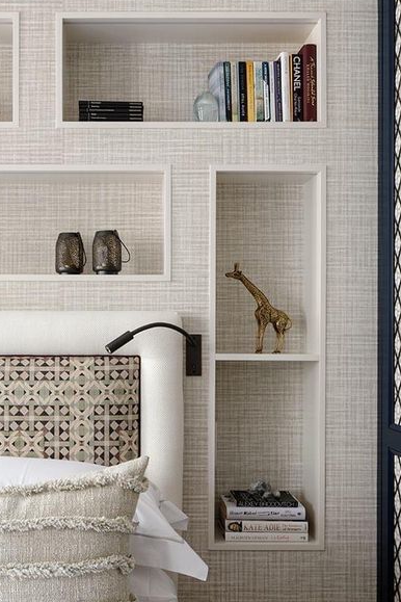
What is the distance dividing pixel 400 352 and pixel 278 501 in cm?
59

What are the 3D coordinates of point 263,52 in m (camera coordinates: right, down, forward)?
(0.20, -0.81, 2.67)

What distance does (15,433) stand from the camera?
2277mm

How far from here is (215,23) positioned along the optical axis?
2.48m

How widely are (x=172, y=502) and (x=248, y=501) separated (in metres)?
0.28

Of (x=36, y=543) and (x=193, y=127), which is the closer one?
(x=36, y=543)

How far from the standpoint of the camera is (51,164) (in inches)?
94.6

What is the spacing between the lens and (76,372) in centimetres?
230

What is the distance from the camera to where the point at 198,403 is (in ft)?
7.99

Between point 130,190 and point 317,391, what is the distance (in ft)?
2.82

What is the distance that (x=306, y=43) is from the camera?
2644 mm

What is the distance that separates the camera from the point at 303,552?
245cm

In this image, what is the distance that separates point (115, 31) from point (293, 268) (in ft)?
3.06

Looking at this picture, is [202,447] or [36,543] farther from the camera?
[202,447]

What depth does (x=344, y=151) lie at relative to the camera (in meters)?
2.47

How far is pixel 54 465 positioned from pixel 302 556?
858 mm

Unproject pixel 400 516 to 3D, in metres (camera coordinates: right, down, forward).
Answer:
(0.56, 0.60, 2.30)

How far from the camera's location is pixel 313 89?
2483 millimetres

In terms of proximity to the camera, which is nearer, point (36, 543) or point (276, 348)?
point (36, 543)

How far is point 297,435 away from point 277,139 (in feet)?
3.06

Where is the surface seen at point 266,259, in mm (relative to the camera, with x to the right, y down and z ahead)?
(212, -134, 2656)
